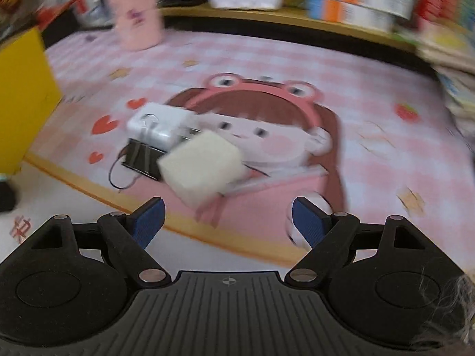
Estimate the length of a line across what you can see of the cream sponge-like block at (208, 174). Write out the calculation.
Actual span ≈ 4.9 cm
Edges: (185, 141), (222, 193)
Apparent span = sqrt((222 - 185)^2 + (193 - 141)^2) = 64 px
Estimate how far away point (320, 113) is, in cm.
26.2
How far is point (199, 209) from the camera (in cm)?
18.6
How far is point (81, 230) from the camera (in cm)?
7.8
